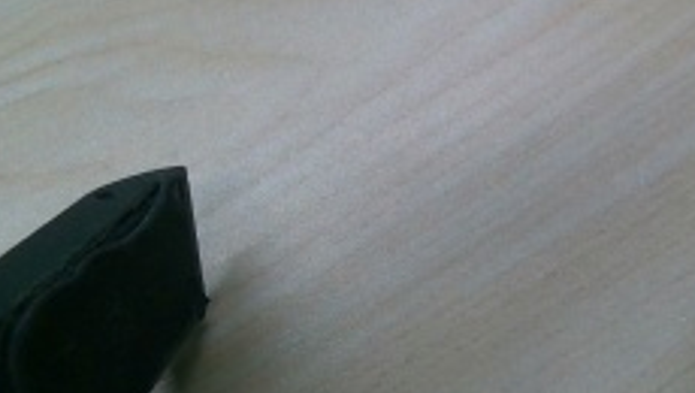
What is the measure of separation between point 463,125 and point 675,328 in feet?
0.15

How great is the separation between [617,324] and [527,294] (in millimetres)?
14

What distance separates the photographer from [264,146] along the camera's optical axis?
0.11 m

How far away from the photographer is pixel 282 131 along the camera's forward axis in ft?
0.37

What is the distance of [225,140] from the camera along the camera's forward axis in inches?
4.52

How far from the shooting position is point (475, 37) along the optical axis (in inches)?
4.53

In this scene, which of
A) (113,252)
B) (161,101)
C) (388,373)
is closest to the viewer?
(113,252)

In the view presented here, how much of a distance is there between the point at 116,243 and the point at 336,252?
1.46 inches

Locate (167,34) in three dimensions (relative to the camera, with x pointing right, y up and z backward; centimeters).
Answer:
(-3.2, 3.0, -12.6)

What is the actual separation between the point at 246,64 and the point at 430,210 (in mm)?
43

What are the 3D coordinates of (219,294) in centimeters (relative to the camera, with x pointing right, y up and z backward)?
(-1.9, -1.5, -10.4)

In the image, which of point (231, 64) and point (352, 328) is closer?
point (352, 328)

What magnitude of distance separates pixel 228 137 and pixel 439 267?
0.04m

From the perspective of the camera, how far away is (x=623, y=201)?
99mm

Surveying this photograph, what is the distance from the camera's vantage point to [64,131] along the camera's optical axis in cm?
12.1

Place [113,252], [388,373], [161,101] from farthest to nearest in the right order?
[161,101], [388,373], [113,252]

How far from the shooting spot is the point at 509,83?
0.11m

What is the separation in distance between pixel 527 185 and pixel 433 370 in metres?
0.03

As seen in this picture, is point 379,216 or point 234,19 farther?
point 234,19

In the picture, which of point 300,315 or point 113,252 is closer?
point 113,252

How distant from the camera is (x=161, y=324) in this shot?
0.272ft

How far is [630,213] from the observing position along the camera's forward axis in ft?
0.32

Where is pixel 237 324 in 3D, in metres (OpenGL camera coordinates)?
(-0.016, -0.019, -0.102)
